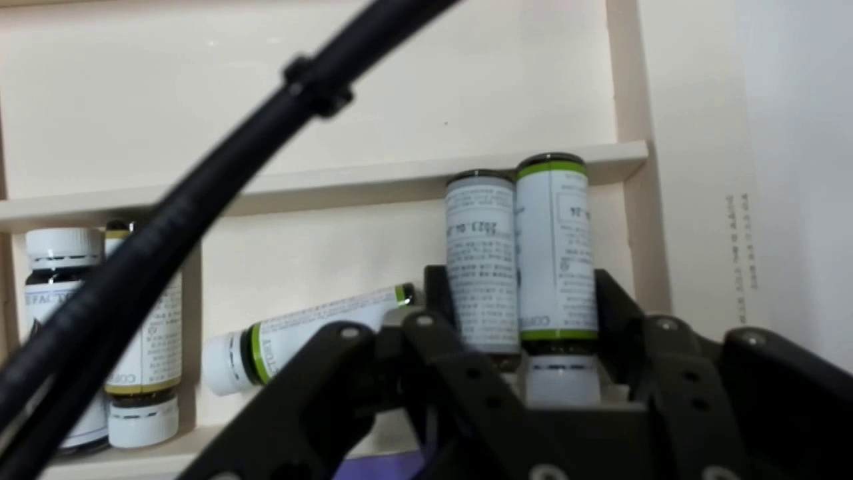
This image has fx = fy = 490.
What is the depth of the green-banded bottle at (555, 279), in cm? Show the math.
Actual size ≈ 2.4 cm
Edges: (519, 282), (594, 277)
Apparent size = √((594 - 519)² + (282 - 277)²) = 75 px
Depth = focal length × actual size / apparent size = 490 × 2.4 / 75 = 15.7 cm
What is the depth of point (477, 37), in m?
0.196
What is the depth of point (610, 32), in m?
0.196
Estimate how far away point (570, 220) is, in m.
0.159
